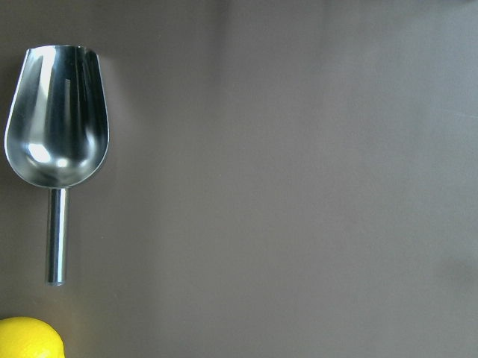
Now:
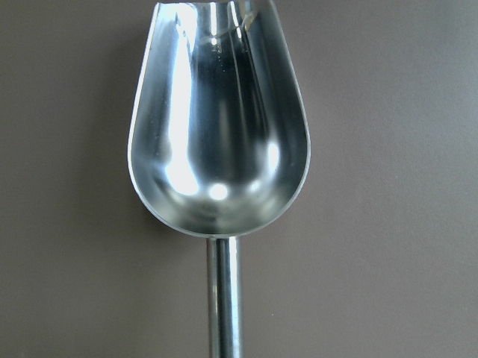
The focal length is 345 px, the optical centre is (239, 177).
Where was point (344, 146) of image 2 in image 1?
[150, 141]
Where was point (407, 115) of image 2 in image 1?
[188, 125]
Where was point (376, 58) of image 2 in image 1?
[171, 90]
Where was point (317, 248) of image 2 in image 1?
[130, 200]
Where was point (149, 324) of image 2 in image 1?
[26, 239]
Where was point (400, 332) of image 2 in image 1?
[178, 252]
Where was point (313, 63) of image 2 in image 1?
[132, 89]
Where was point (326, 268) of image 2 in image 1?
[136, 213]
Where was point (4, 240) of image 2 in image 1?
out of view
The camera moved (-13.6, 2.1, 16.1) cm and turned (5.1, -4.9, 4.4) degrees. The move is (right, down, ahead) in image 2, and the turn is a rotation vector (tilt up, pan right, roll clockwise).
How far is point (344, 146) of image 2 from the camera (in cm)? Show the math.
Match in image 1: (150, 141)
Lens distortion: small
With the camera's turn undone = (150, 141) rotated by (-5.1, 4.9, -4.4) degrees = (180, 178)
Disparity in x = 180 − 344 = -164 px
Pixels from centre = 180 − 239 = -59 px
Depth = (focal length × move right − pixels from centre × move ahead) ÷ disparity = (345 × (-13.6) − (-59) × 16.1) ÷ (-164) = (-4692 − (-949.9)) ÷ (-164) = -3742.1 ÷ (-164) = 22.8 cm
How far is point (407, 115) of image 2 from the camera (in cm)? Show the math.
Match in image 1: (188, 125)
Lens distortion: small
With the camera's turn undone = (188, 125) rotated by (-5.1, 4.9, -4.4) degrees = (216, 159)
Disparity in x = 216 − 407 = -191 px
Pixels from centre = 216 − 239 = -23 px
Depth = (focal length × move right − pixels from centre × move ahead) ÷ disparity = (345 × (-13.6) − (-23) × 16.1) ÷ (-191) = (-4692 − (-370.3)) ÷ (-191) = -4321.7 ÷ (-191) = 22.6 cm
